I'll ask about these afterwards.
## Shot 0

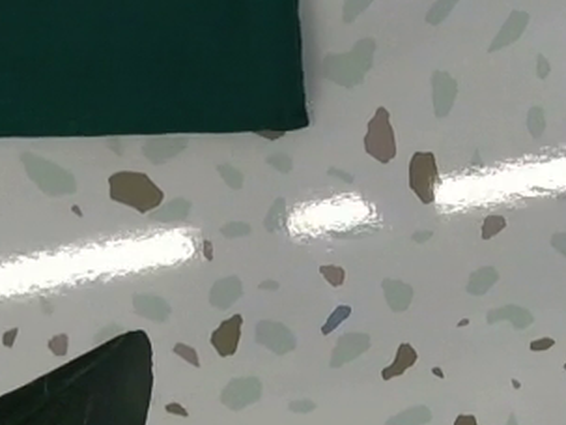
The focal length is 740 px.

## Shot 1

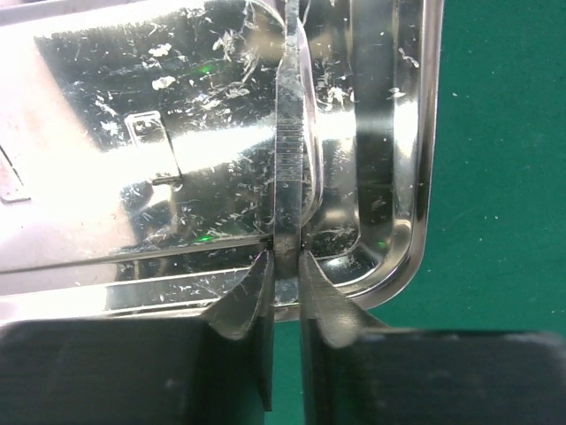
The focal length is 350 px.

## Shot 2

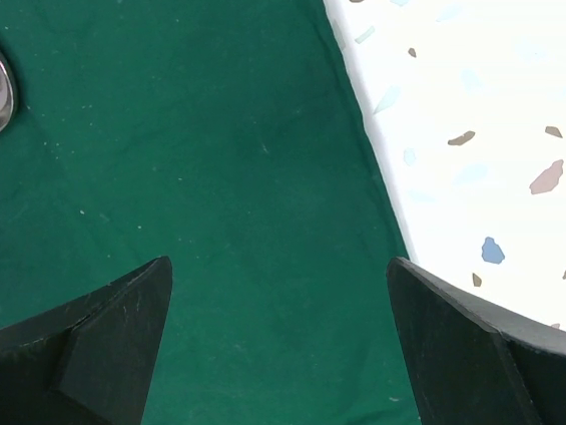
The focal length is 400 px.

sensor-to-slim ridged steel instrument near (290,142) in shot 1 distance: 4.8 inches
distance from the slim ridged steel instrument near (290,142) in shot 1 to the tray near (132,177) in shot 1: 2.4 inches
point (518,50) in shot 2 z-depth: 7.4 inches
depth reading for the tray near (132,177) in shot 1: 5.1 inches
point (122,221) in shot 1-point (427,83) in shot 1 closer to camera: point (427,83) in shot 1
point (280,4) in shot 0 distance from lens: 10.5 inches
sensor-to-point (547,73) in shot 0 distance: 10.5 inches
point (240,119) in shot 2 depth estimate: 8.8 inches
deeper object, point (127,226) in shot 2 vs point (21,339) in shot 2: point (127,226) in shot 2
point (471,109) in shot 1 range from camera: 4.7 inches
